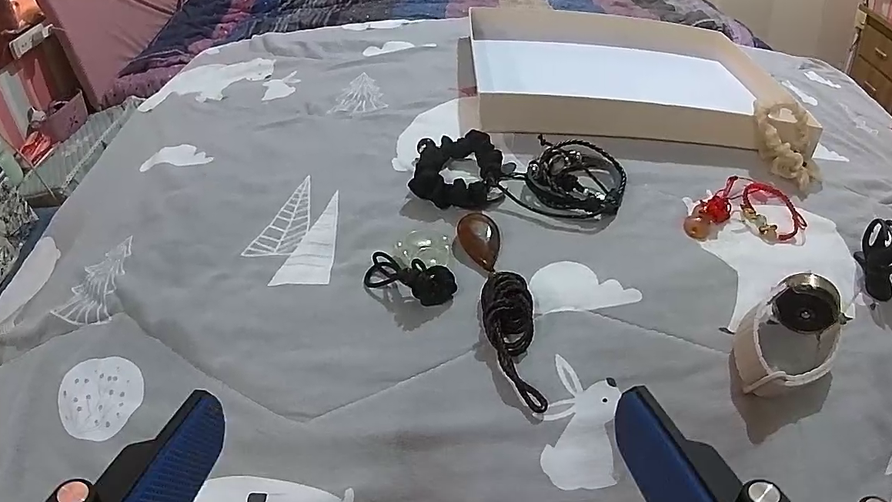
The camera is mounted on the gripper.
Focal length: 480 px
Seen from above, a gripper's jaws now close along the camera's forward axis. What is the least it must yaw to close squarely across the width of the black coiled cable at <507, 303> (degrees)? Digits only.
89
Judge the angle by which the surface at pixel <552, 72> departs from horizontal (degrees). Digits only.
0
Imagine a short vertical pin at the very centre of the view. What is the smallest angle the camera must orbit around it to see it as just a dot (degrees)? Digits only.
45
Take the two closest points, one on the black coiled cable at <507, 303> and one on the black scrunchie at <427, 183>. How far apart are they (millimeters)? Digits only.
66
